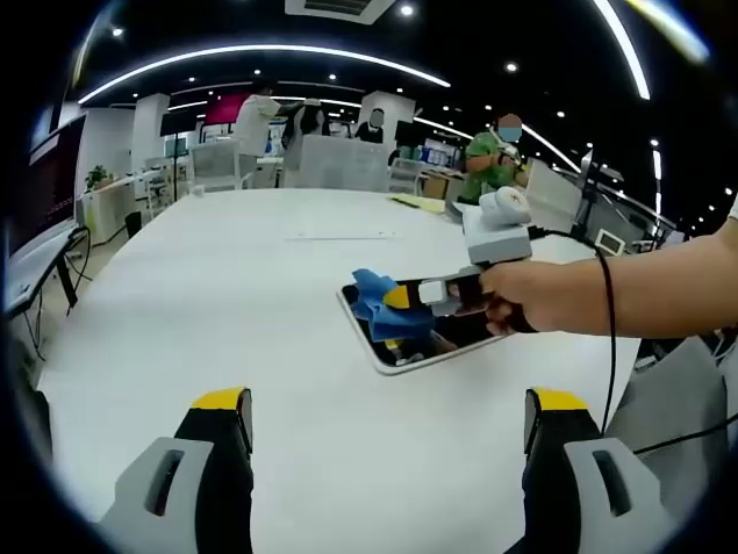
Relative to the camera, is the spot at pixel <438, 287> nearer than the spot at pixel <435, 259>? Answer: yes
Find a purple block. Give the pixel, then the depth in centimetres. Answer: I can't answer that: there isn't a purple block in the photo.
